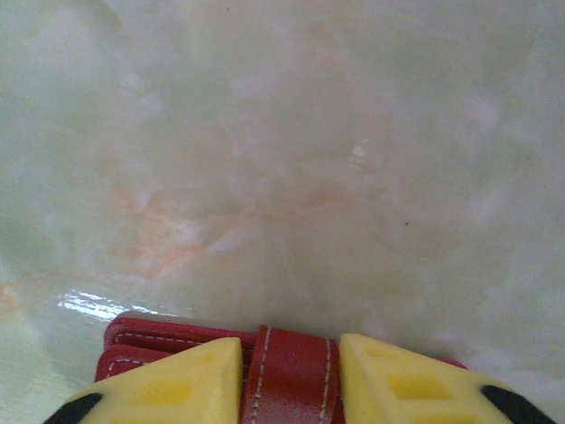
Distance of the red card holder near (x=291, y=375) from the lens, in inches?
Maybe 3.3 in.
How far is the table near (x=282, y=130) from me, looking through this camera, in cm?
Depth: 8.8 cm.
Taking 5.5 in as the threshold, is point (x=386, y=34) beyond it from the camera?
No.
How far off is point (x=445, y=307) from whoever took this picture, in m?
The camera is 0.098 m from point (x=445, y=307).
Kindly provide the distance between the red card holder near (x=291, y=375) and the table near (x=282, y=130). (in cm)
Around 5.9 cm.
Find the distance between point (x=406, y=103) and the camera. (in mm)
Around 85 mm.
